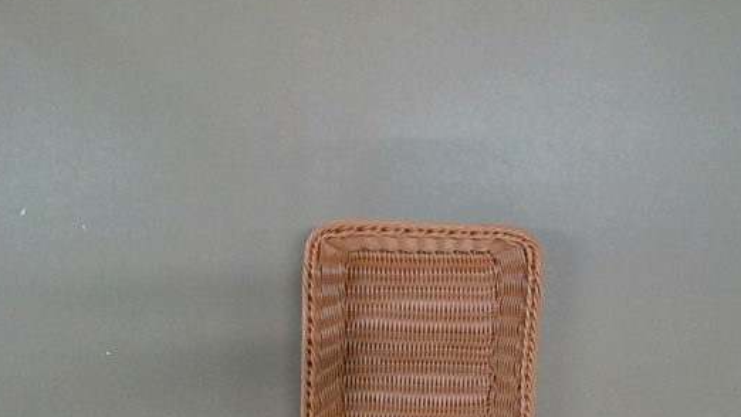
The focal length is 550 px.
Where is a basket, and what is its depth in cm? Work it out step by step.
Location: (422, 314)
Opposite edges: (303, 378), (533, 381)
Apparent span = sqrt((533 - 303)**2 + (381 - 378)**2) = 230 px
True span ~ 24.1 cm
Depth = focal length * true span / apparent span = 550 * 24.1 / 230 = 57.6 cm
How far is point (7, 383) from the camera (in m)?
0.615
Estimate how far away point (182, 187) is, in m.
0.602
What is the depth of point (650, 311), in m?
0.632
